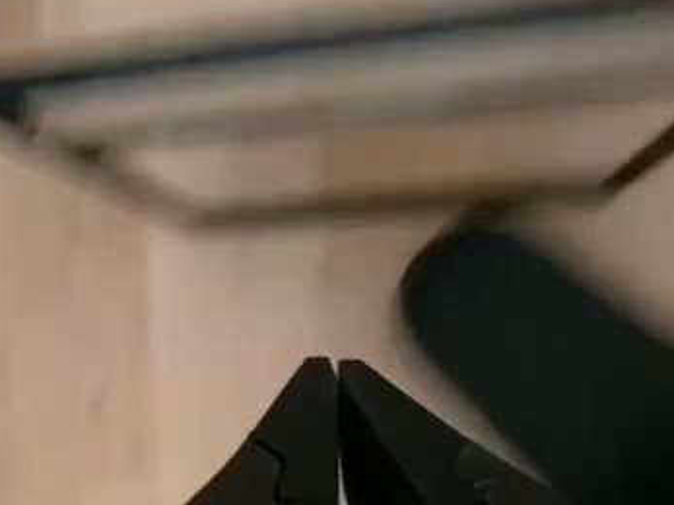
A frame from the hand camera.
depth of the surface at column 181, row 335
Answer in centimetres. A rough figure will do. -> 31 centimetres from the camera.
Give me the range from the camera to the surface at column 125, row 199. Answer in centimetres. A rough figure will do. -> That's 32 centimetres.
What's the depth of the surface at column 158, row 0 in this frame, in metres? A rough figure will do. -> Roughly 0.33 metres from the viewpoint.
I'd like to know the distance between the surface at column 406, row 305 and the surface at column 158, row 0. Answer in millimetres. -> Looks like 209 millimetres.
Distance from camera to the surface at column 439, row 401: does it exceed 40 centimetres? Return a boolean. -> false
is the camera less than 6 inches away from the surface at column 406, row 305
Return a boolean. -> false
